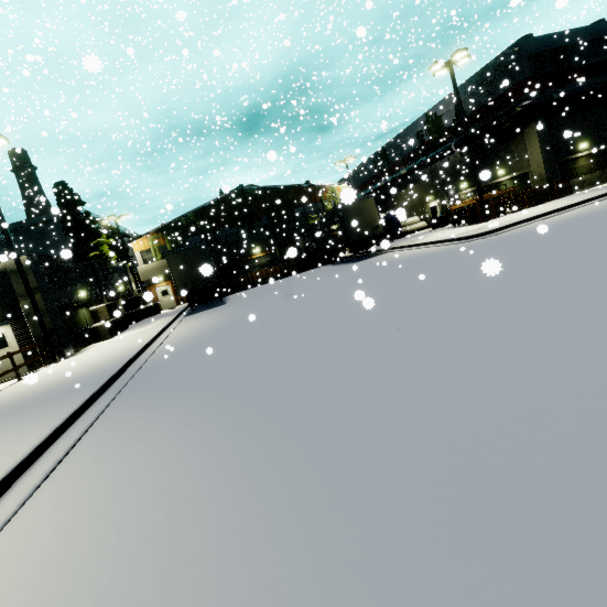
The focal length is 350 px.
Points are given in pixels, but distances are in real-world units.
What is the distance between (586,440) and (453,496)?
44.1 inches

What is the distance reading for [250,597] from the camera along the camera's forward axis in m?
2.25

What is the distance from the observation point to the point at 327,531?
2.58m

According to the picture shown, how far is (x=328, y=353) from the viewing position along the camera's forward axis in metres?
6.55

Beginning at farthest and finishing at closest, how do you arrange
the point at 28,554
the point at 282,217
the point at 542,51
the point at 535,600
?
the point at 282,217 > the point at 542,51 > the point at 28,554 > the point at 535,600

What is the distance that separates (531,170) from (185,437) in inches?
1187

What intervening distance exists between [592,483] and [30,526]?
5.09 metres

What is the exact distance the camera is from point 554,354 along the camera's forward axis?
4108 millimetres

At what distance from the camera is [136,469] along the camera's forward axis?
168 inches

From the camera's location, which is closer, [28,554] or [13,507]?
[28,554]

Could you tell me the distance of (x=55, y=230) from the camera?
4693 centimetres

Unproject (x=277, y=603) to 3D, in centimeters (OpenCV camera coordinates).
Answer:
(-16, 178, 217)

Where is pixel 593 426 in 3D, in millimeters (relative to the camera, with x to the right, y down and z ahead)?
(2247, 953, 2835)

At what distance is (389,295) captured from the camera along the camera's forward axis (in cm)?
1010

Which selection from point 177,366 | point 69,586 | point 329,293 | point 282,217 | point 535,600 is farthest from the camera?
point 282,217

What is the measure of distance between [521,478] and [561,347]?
91.8 inches

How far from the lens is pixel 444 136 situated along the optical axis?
107 ft

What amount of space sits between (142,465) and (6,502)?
5.50ft

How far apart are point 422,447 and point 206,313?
18.6 meters

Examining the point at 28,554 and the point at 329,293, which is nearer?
the point at 28,554

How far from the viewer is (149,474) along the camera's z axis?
408cm

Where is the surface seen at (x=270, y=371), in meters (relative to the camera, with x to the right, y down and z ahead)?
(-0.61, 1.24, 6.48)
